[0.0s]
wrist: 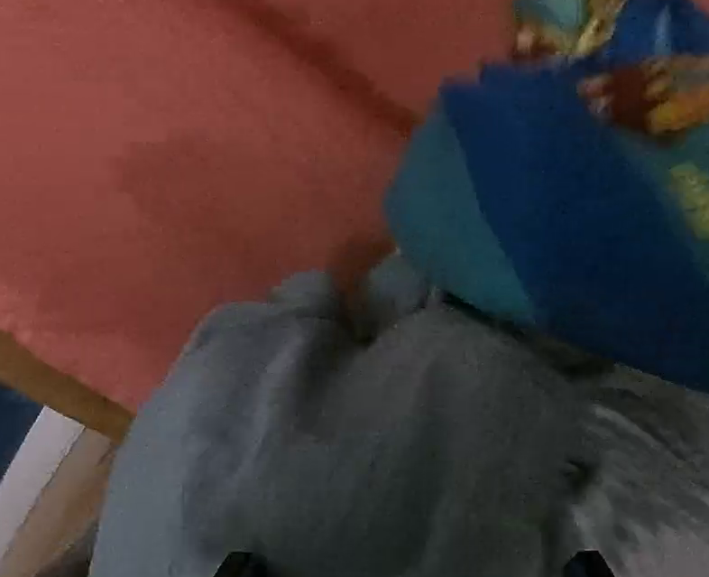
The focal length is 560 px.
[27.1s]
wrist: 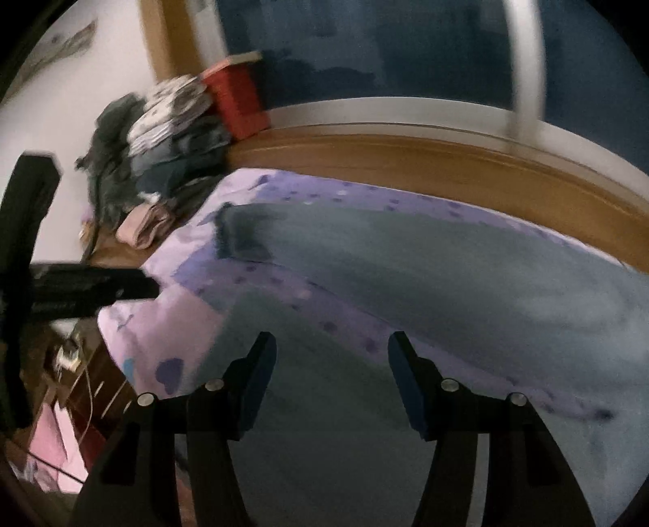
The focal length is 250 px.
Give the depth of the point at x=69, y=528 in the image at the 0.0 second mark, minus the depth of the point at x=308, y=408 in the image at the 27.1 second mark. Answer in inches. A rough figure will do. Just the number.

11

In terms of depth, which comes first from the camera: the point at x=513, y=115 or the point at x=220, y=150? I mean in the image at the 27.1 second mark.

point at x=513, y=115

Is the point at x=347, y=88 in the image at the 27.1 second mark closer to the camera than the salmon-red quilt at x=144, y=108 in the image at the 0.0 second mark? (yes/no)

no

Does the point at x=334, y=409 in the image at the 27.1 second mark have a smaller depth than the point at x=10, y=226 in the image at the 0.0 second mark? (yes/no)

yes

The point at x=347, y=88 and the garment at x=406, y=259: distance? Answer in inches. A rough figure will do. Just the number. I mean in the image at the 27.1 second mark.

15

